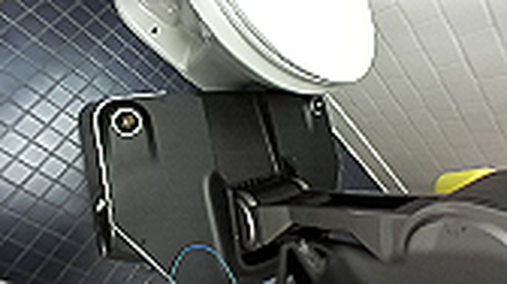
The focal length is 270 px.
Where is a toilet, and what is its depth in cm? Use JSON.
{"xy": [285, 43], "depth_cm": 52.7}
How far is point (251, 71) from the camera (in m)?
0.594
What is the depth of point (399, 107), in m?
1.001
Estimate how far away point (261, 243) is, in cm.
53.5
